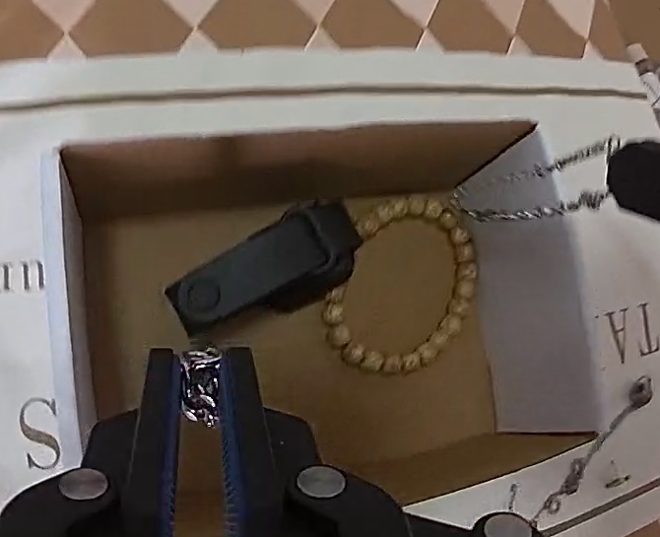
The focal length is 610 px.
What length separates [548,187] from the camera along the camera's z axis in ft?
0.725

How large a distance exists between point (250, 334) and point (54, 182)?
106mm

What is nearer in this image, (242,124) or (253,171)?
(253,171)

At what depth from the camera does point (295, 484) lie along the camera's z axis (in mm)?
78

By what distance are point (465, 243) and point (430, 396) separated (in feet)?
0.227

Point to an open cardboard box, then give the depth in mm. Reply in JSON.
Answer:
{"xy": [536, 317], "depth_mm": 236}

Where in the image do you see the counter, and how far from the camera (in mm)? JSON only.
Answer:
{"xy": [191, 2], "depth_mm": 261}

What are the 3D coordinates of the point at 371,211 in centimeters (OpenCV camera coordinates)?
(1.8, -2.4, 26.4)

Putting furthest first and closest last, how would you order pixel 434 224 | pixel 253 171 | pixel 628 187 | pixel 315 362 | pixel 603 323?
pixel 603 323, pixel 434 224, pixel 315 362, pixel 253 171, pixel 628 187

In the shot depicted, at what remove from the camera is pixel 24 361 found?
21.1 cm

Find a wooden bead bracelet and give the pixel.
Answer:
(403, 288)

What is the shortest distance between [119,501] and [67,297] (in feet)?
0.320

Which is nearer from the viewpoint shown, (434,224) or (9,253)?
(9,253)

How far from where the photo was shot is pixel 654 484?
0.969ft

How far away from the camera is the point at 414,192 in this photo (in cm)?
27.2

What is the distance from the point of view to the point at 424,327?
264mm

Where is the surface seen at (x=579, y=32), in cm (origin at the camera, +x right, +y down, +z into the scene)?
(16.4, -14.0, 33.9)

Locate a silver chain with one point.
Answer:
(201, 391)

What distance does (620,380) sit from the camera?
11.68 inches

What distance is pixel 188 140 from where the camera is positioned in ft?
0.578
